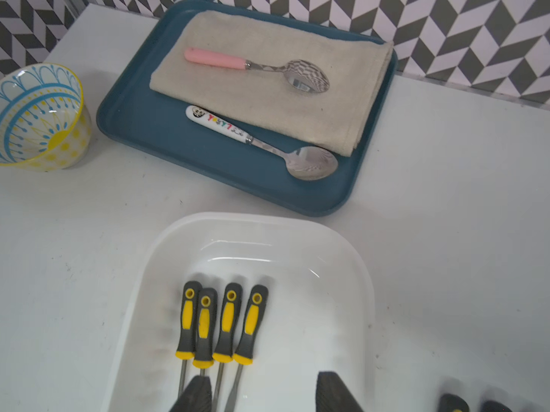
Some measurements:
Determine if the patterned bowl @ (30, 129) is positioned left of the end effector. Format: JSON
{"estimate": true}
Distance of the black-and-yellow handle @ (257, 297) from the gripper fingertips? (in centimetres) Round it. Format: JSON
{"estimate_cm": 13}
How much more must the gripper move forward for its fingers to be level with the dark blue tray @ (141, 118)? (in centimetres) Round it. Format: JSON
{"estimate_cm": 28}
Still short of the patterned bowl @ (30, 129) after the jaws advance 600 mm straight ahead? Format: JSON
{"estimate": false}
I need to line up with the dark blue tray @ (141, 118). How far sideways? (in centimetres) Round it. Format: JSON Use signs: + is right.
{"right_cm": -13}
